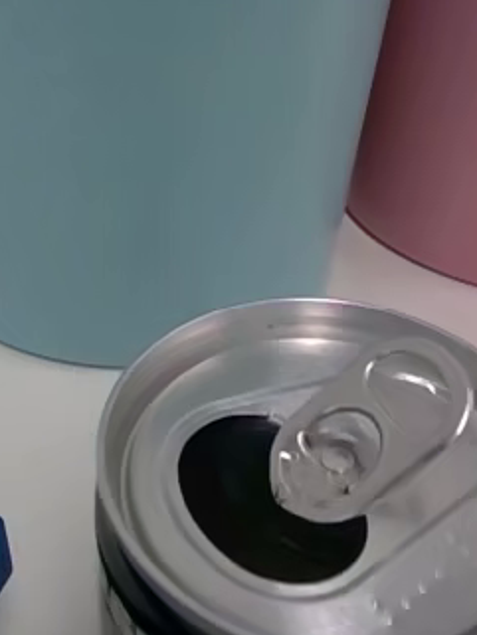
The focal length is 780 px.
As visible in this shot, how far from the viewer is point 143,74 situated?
189mm

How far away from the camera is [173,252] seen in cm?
22.3

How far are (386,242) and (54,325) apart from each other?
14.7 centimetres

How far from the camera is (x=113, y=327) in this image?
0.782 ft

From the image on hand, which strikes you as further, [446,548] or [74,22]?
[74,22]

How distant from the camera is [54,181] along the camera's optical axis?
8.22 inches

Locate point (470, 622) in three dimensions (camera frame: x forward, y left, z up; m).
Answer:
(0.072, -0.022, -0.029)

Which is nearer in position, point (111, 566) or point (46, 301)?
point (111, 566)

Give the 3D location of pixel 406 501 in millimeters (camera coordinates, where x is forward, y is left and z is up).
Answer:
(83, -18, -20)

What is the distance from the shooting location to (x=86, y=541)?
197mm

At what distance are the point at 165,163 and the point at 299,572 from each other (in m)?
0.15

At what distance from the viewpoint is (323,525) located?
80 millimetres

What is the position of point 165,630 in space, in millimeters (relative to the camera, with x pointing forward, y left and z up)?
(75, 7, -30)

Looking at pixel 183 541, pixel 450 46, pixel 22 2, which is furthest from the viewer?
pixel 450 46

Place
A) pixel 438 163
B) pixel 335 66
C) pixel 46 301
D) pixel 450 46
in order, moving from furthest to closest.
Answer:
1. pixel 438 163
2. pixel 450 46
3. pixel 46 301
4. pixel 335 66

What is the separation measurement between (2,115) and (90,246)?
0.134 ft

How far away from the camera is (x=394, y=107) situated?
288 millimetres

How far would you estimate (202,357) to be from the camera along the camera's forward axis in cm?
9.9

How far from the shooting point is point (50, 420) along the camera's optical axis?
0.23 m

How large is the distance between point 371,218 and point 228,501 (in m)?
0.26

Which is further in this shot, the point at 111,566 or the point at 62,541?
the point at 62,541

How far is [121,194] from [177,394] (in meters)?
0.12
